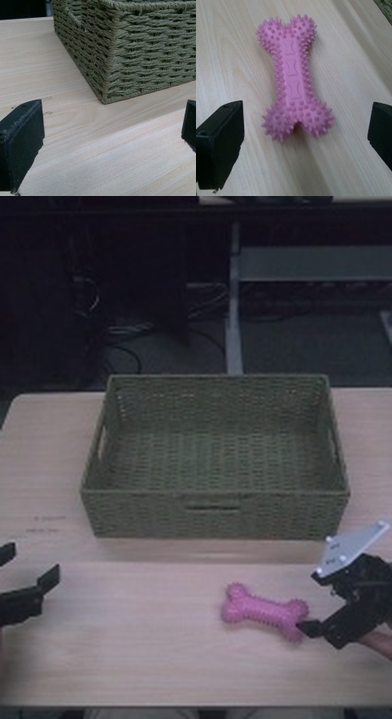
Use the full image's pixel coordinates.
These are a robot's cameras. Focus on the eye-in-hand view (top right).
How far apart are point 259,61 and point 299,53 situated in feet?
0.17

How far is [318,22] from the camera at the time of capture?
7.89 inches

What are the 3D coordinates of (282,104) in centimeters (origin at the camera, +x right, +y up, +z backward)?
(-0.9, -0.5, -14.5)

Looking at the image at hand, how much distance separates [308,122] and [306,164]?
0.140ft

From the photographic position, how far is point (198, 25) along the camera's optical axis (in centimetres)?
20.3

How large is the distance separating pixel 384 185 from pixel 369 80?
95 millimetres

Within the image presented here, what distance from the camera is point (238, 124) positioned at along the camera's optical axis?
8.8 centimetres

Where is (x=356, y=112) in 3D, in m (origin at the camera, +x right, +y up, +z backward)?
(0.059, -0.013, -0.169)

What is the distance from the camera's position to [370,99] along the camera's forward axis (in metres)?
0.17

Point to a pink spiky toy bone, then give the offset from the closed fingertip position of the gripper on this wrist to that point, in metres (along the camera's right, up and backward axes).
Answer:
(294, 77), offset (-0.005, 0.024, -0.039)

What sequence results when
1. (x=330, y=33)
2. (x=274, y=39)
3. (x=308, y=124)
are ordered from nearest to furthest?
(x=308, y=124) < (x=274, y=39) < (x=330, y=33)

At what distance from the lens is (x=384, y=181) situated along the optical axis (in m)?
0.15

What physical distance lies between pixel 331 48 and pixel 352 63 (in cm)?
2.7

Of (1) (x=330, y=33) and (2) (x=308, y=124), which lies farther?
(1) (x=330, y=33)

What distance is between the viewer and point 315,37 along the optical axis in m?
0.20

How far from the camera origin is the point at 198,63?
0.618 ft

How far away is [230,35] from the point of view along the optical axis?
0.20m

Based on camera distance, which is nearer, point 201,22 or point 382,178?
point 382,178
